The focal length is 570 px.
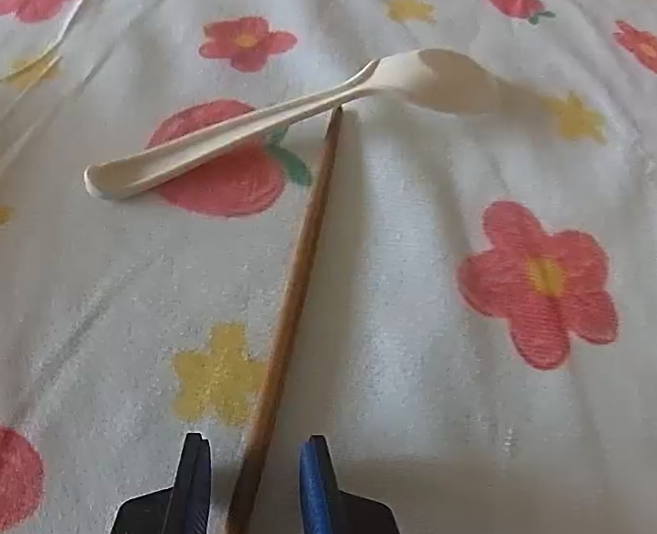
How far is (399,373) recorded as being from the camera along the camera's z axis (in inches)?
5.55

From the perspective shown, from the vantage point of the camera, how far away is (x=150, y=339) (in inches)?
5.40

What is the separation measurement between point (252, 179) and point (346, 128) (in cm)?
3.8

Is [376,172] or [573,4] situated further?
[573,4]

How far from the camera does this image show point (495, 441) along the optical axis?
13.5 centimetres

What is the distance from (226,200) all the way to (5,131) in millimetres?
86

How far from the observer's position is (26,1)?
0.695 feet

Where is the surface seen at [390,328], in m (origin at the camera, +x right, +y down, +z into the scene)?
(0.016, 0.016, 0.147)

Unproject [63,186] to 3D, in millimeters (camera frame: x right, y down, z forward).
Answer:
(-80, -26, 159)

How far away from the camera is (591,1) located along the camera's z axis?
0.875 feet

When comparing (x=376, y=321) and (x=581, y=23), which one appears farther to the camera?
(x=581, y=23)

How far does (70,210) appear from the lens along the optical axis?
6.08 inches

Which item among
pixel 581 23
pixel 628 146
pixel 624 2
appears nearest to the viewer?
pixel 628 146

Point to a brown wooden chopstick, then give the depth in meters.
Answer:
[295,284], 0.150 meters

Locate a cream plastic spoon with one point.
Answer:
[277, 119]

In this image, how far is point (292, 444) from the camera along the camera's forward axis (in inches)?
5.04

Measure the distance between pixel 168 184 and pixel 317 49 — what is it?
84mm

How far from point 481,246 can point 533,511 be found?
0.253ft

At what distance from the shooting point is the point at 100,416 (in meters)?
0.125
